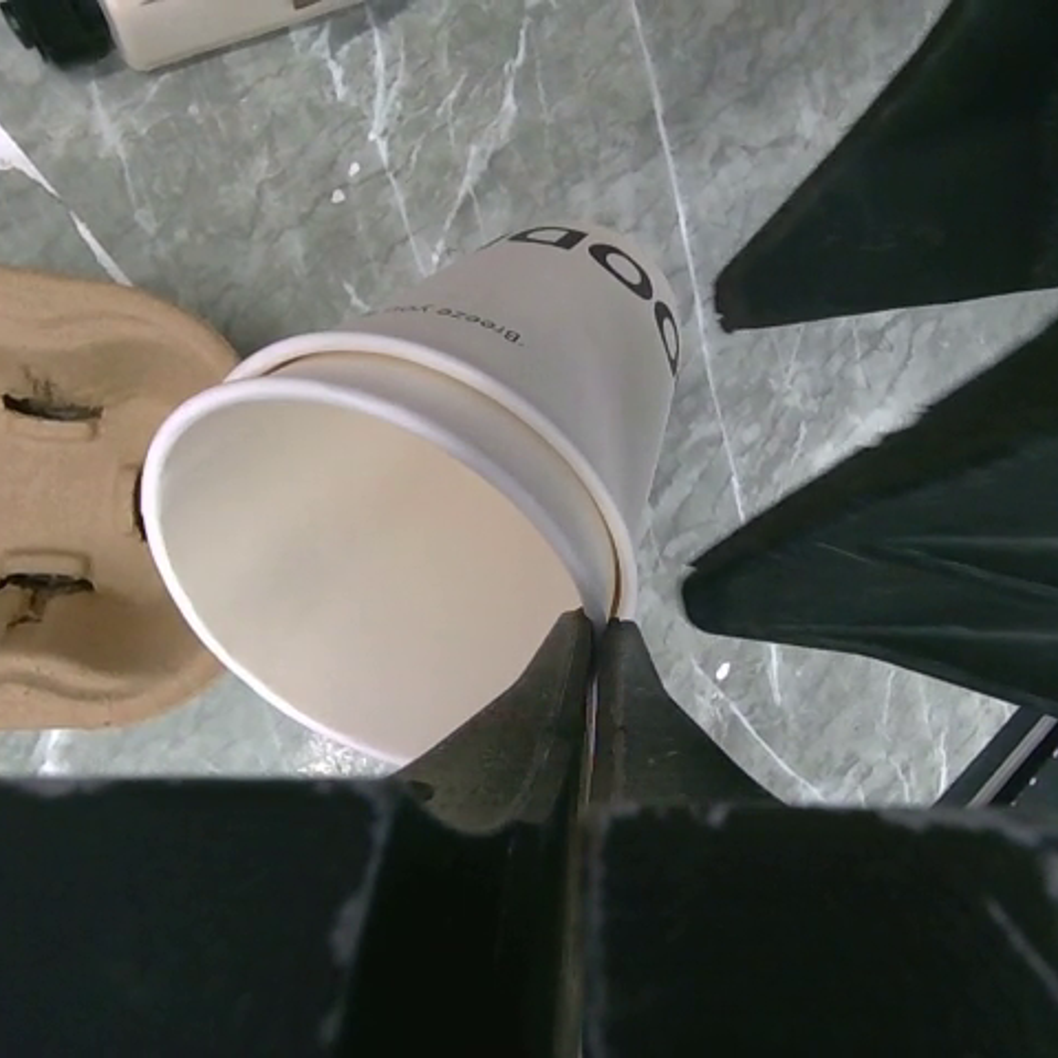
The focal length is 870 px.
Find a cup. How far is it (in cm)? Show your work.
Pixel: (380, 512)
Edges: (206, 641), (678, 328)
Size in the image = √((678 − 206)² + (641 − 328)²) = 566 px
Actual size ≈ 13.0 cm
Depth = focal length × actual size ÷ size in the image = 870 × 13.0 ÷ 566 = 20.0 cm
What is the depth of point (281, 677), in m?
0.170
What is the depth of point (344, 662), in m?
0.177
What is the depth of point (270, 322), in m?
0.275
